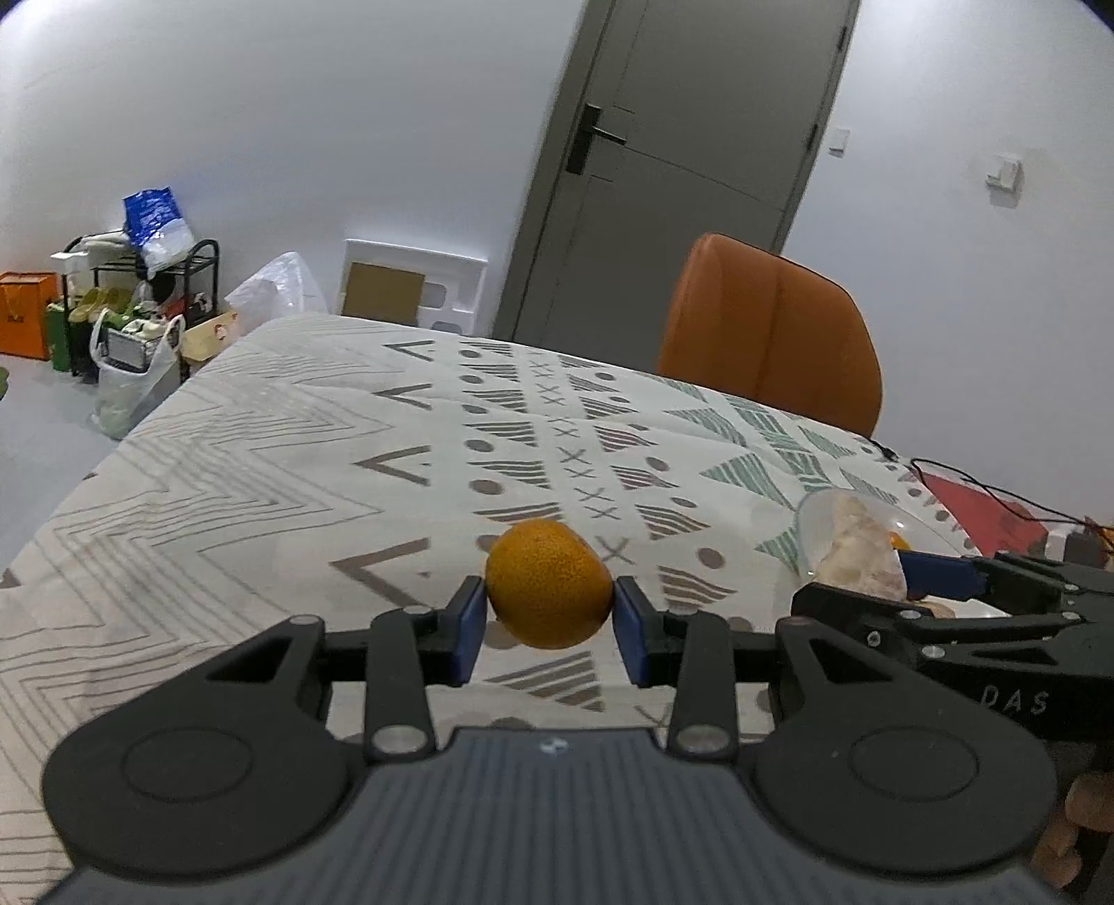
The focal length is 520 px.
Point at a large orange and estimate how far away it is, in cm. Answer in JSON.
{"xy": [547, 583], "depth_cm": 13.7}
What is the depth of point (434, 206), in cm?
143.1
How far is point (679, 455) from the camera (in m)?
0.379
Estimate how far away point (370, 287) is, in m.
1.487
